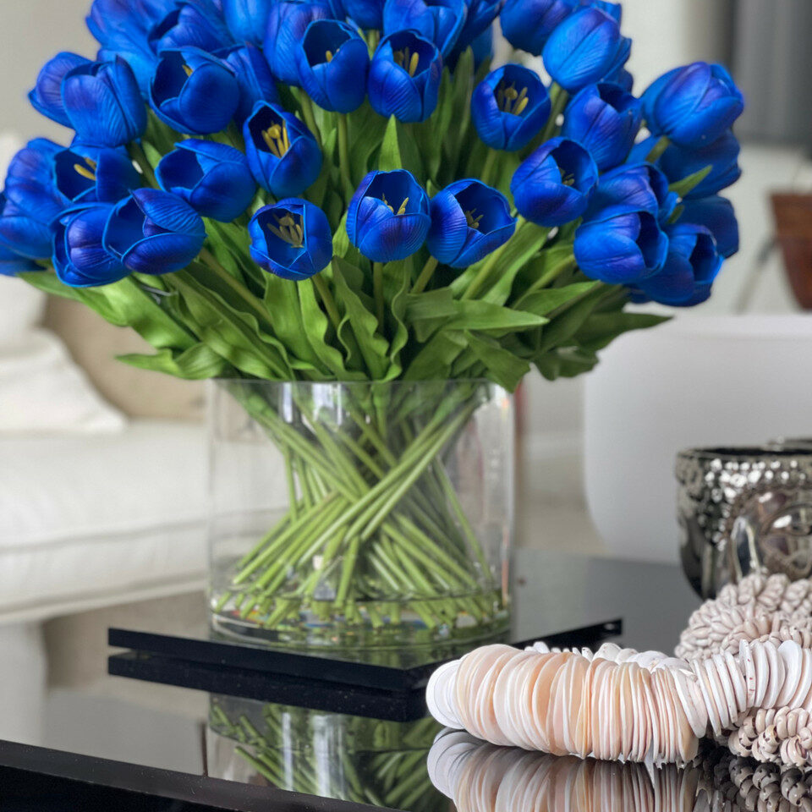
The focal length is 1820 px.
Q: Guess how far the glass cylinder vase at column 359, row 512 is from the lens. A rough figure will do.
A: About 1167 mm.
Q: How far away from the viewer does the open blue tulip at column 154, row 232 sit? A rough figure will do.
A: 1046 mm or so.
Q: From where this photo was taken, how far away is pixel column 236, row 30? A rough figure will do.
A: 1141 mm, roughly.
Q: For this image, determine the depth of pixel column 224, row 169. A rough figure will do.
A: Depth: 1047 mm.
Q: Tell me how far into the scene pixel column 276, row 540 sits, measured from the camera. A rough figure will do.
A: Roughly 1196 mm.
